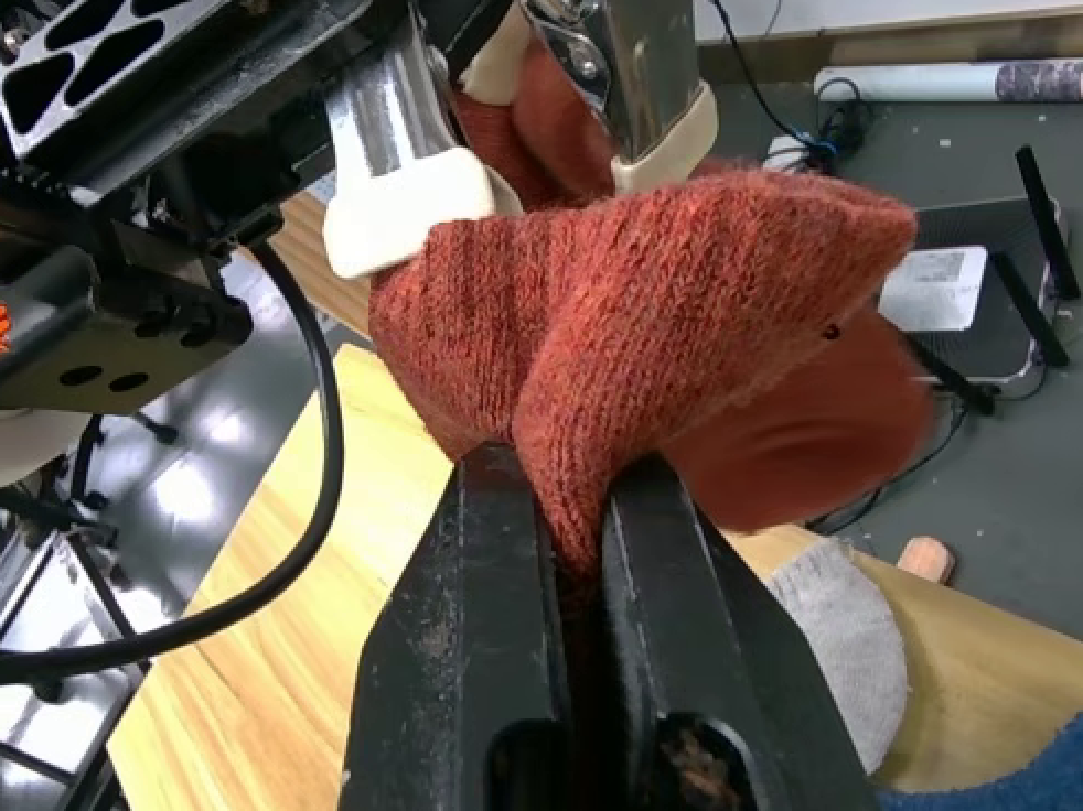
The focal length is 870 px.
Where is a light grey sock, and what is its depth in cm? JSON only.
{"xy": [843, 618], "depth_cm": 24.3}
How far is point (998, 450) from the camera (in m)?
0.869
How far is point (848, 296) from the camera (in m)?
0.079
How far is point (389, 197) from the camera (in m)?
0.100
